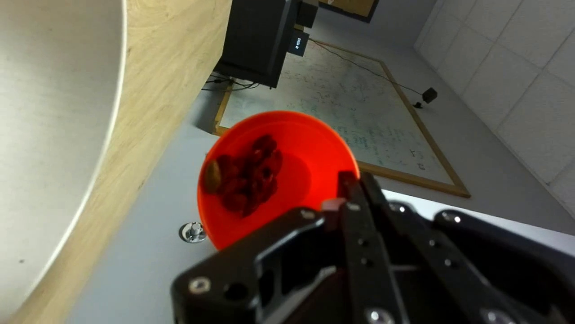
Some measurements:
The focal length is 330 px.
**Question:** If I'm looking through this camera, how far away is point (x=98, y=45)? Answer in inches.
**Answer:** 5.6 inches.

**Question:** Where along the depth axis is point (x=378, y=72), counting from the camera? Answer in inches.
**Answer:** 88.4 inches.

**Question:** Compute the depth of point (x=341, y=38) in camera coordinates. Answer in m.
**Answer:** 2.640 meters.

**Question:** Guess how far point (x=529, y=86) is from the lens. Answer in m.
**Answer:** 1.737 meters.

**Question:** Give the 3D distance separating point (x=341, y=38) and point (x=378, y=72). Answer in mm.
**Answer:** 576 millimeters.

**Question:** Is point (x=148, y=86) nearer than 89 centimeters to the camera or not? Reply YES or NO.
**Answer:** YES.

